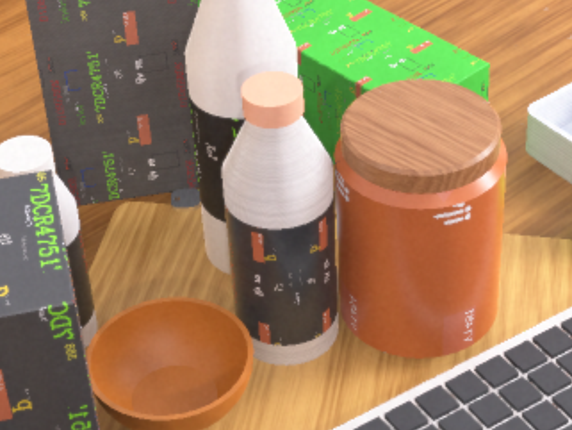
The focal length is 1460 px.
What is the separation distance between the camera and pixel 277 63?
0.761 metres

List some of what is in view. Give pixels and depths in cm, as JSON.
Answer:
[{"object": "bowl", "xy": [170, 366], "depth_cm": 79.0}, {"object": "jar", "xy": [419, 216], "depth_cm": 72.0}]

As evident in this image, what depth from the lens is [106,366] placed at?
2.528 feet

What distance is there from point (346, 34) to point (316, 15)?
30 mm

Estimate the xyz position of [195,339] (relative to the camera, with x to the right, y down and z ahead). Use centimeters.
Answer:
(-4.9, 6.7, 79.0)

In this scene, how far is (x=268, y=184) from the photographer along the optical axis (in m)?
0.717

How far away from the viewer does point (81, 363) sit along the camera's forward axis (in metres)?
0.599

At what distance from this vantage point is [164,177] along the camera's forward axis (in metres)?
0.902

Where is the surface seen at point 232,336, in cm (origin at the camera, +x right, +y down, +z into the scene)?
(-2.8, 6.4, 77.6)

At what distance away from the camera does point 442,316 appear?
2.511 feet

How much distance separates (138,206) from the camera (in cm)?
90.1

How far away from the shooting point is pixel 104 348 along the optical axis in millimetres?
771
